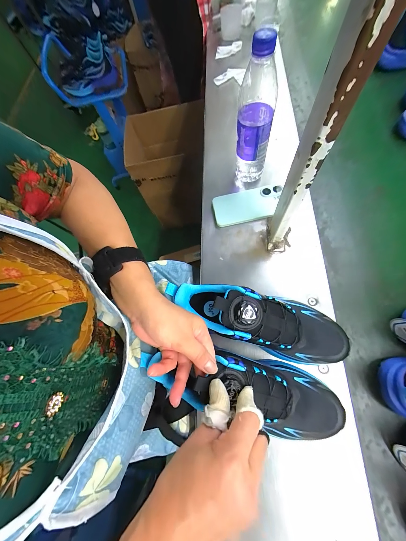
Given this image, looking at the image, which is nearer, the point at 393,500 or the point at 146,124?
the point at 393,500

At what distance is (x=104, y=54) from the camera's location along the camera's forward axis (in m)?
0.859

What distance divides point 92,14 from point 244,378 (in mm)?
1785

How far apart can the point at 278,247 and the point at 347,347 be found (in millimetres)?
201

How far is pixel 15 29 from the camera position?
116.1cm

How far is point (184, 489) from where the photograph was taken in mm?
146

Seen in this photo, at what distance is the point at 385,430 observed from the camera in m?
0.289

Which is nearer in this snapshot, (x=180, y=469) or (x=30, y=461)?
(x=30, y=461)

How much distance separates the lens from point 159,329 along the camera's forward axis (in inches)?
8.21

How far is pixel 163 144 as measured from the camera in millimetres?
1053

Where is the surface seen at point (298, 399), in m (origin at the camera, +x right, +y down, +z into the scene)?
(0.123, 0.167, 0.251)

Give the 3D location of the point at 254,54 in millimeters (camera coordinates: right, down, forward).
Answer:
(72, -304, 273)

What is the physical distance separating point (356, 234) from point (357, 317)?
169mm

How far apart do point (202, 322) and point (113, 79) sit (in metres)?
1.262

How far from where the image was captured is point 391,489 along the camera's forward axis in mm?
272

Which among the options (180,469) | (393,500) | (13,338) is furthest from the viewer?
(393,500)

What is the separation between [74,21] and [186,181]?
122.1 centimetres

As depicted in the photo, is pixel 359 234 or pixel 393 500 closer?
pixel 393 500

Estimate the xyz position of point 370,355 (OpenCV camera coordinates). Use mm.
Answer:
(283, 145, 328)

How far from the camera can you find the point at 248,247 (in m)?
0.398

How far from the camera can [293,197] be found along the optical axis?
0.884ft

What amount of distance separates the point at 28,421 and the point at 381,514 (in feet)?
1.469

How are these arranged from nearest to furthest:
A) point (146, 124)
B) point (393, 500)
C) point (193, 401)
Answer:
point (193, 401), point (393, 500), point (146, 124)
